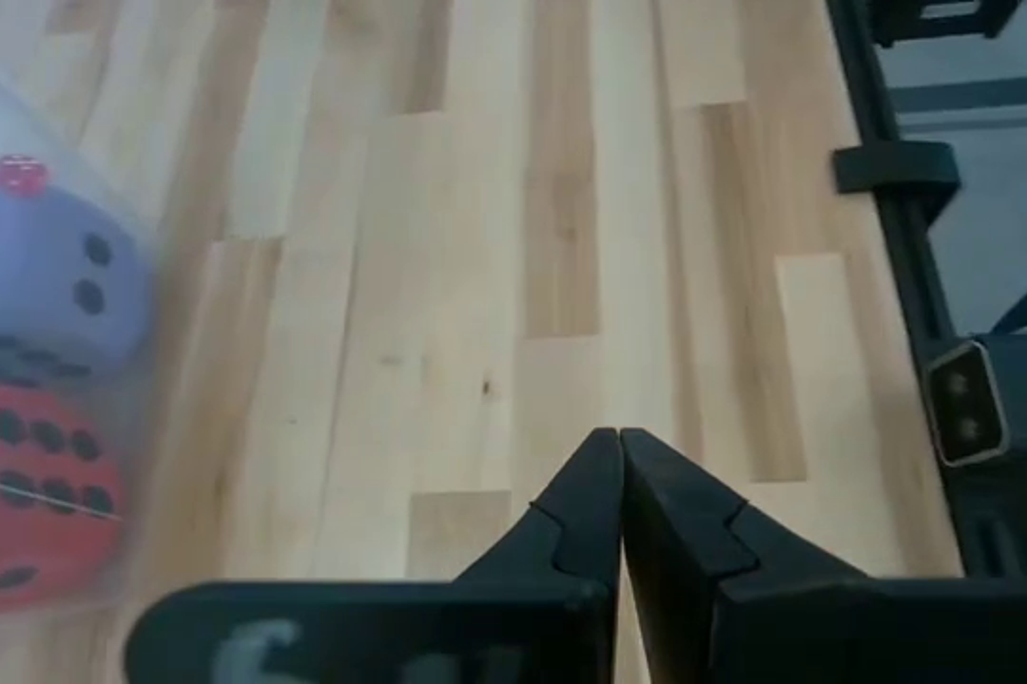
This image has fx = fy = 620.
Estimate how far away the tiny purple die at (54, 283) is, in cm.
28.9
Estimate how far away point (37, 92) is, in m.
0.418
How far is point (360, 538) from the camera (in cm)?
27.8
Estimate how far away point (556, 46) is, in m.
0.377
